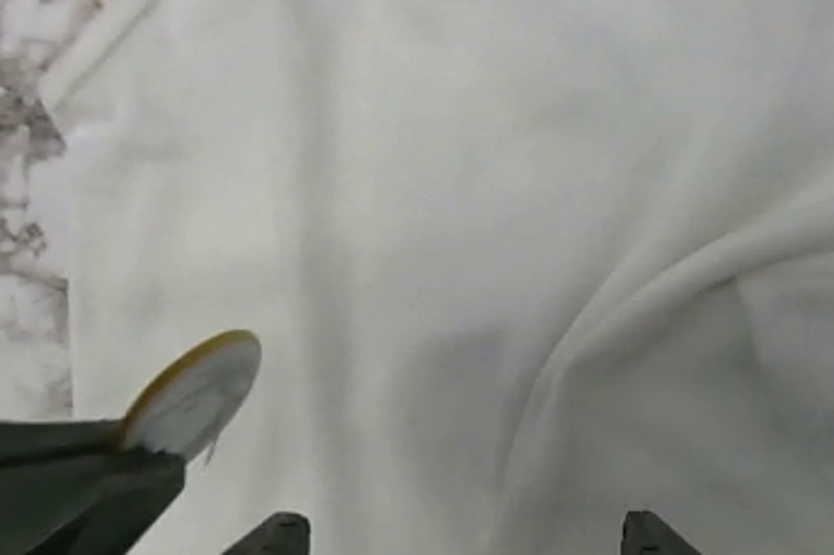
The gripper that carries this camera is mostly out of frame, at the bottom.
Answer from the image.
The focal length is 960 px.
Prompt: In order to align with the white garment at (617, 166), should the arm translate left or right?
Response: Right

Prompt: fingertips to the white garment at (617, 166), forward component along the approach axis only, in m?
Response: 0.097 meters

